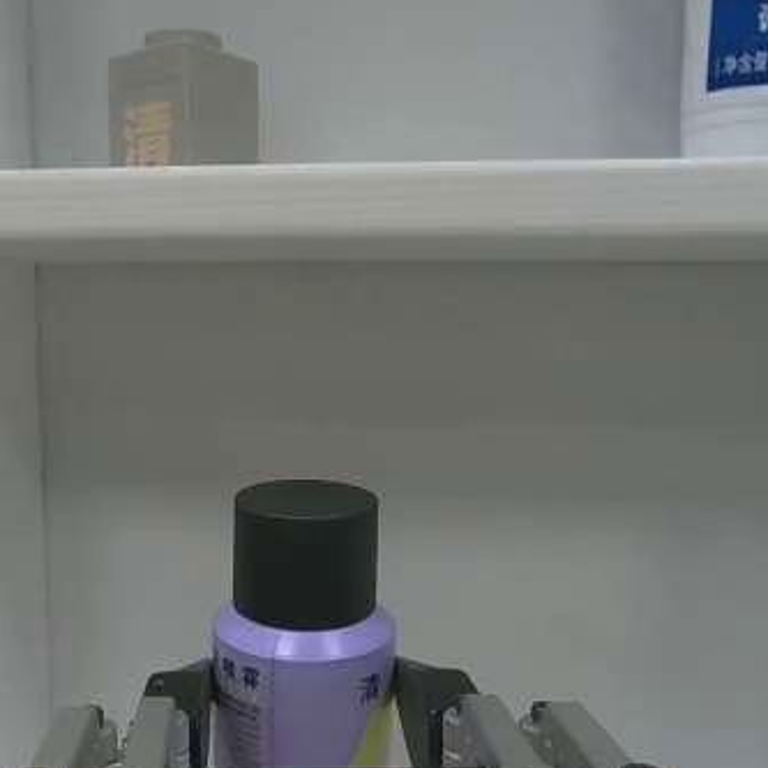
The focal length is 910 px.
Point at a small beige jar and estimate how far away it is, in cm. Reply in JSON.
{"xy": [183, 95], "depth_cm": 24.9}
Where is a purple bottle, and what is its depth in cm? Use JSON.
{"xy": [305, 651], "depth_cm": 19.5}
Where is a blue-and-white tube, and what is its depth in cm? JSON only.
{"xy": [762, 31], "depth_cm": 23.5}
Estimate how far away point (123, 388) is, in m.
0.330
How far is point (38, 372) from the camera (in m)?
0.331
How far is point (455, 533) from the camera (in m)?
0.321
